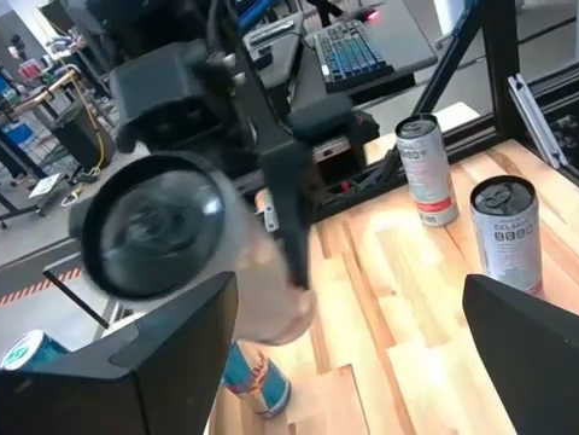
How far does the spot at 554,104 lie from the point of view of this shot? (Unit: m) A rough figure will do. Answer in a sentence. From the viewpoint of this photo, the spot at 554,104 is 0.60 meters away.
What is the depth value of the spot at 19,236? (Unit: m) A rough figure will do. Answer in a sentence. The distance between the lens and the spot at 19,236 is 3.65 meters.
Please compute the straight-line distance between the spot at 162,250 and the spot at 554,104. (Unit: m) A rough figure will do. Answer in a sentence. The actual distance between the spot at 162,250 and the spot at 554,104 is close to 0.70 meters.
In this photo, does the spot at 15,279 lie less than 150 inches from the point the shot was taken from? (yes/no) yes
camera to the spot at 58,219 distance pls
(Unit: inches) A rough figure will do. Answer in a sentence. The z-distance from the camera to the spot at 58,219 is 141 inches.
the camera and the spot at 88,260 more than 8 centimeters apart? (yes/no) yes
